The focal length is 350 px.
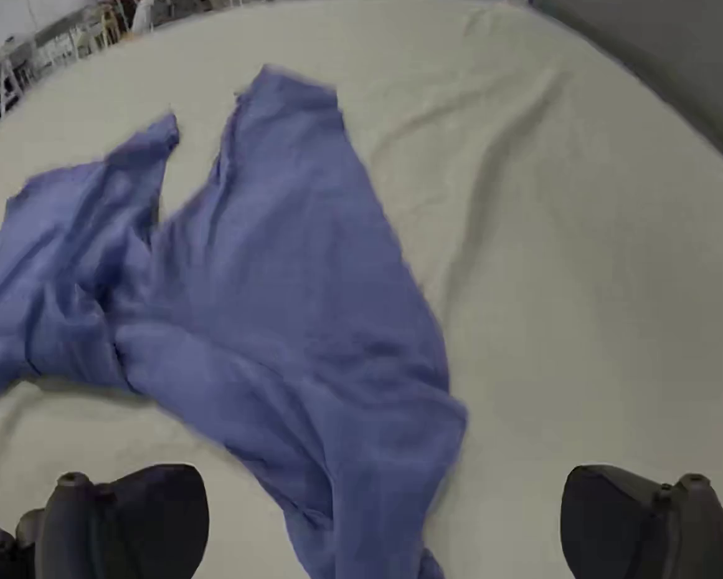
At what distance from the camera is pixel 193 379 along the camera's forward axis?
18.2 cm

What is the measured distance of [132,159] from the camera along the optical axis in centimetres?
30.9

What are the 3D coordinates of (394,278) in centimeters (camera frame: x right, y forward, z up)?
(2.0, 21.9, 0.7)

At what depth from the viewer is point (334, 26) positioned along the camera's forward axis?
60.4 cm

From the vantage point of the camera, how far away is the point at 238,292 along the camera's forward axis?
8.69 inches

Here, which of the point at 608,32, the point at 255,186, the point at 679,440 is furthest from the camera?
the point at 608,32

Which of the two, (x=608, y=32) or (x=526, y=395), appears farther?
(x=608, y=32)

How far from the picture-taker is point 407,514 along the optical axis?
134mm

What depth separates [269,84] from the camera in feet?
1.17

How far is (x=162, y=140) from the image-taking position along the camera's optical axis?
337 millimetres

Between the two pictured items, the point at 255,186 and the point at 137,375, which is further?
the point at 255,186

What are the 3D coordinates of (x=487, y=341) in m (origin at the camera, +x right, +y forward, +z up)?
(0.073, 0.195, -0.030)

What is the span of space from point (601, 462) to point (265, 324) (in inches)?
8.24

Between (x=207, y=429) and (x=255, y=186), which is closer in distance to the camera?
(x=207, y=429)

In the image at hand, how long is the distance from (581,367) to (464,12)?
36.79 inches

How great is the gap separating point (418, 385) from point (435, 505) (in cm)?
6.2

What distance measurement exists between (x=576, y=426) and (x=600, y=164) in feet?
0.90

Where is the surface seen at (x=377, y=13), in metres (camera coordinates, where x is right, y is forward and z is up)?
(0.026, 0.677, 0.656)

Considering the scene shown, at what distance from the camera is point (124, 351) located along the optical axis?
0.20 m

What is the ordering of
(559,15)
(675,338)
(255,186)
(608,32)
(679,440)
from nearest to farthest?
(679,440) < (675,338) < (255,186) < (608,32) < (559,15)

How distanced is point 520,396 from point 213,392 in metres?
0.17

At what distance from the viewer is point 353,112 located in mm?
353

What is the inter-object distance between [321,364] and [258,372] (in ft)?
0.11
